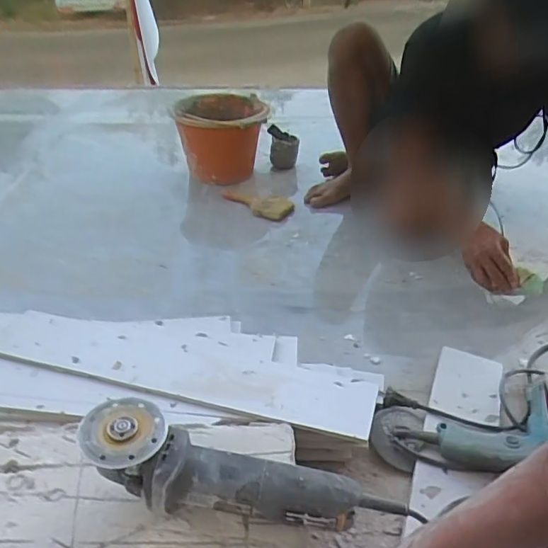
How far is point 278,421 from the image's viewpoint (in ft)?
2.138

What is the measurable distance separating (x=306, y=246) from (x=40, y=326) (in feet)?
1.953

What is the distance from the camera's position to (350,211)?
1.363 metres

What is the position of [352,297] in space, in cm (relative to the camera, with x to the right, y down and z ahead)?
(15.9, 4.6, 102.9)

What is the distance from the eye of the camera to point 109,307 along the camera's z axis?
983 millimetres

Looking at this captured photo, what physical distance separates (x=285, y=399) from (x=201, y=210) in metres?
0.752

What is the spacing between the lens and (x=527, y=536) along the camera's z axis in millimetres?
399

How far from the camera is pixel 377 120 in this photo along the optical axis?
1.160m

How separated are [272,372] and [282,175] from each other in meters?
0.904

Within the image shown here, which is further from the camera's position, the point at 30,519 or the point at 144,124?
the point at 144,124

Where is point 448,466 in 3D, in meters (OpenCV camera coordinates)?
(0.233, 0.257, 0.681)

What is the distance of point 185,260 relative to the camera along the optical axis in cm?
112.1

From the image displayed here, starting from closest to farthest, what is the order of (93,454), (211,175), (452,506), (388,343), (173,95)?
(93,454) < (452,506) < (388,343) < (211,175) < (173,95)

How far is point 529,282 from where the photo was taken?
91.8 centimetres

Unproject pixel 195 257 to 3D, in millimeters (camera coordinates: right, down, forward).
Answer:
(-177, -37, 1142)

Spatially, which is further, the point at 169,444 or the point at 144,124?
the point at 144,124

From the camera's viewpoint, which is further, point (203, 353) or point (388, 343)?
point (388, 343)

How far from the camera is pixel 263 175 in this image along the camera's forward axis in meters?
1.538

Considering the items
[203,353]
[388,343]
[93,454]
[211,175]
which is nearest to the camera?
[93,454]

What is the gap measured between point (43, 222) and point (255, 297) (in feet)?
1.830

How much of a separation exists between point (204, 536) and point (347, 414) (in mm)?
240

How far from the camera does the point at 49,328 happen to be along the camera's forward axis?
817 millimetres

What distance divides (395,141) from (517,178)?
1.175 feet
